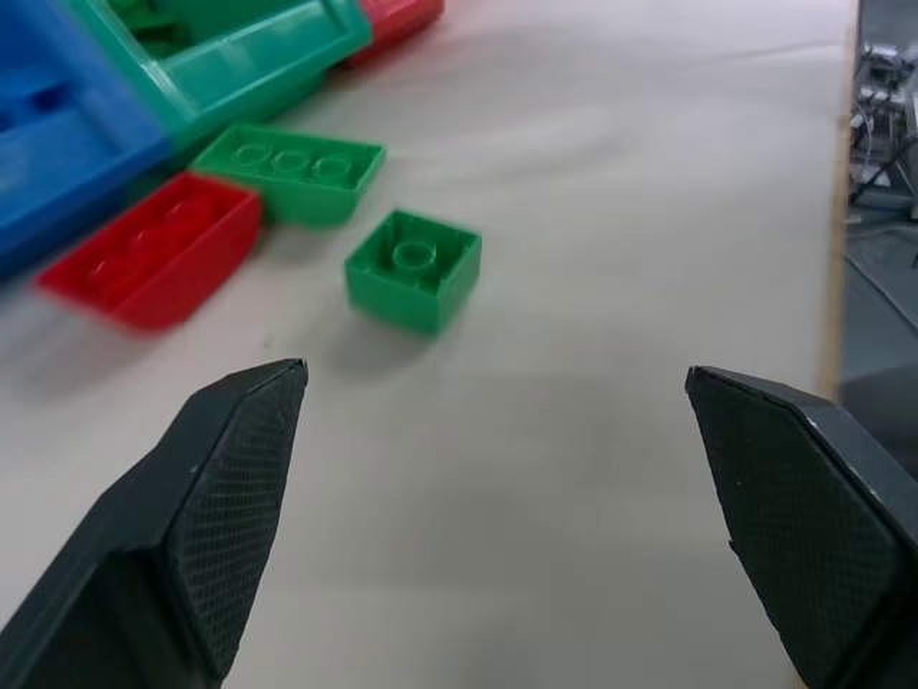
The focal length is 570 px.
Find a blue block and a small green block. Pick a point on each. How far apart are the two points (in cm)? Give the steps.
Blue block: pixel (78, 137), depth ≈ 17.0 cm
Small green block: pixel (310, 180), depth ≈ 19.3 cm
Difference across the image ≈ 6.6 cm
Depth difference = 19.3 - 17.0 = 2.3 cm
Distance = √(difference across the image² + depth difference²) = √(6.6² + 2.3²) = 7.0 cm
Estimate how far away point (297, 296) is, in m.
0.18
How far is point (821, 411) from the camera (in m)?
0.07
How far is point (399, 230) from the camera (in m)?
0.18
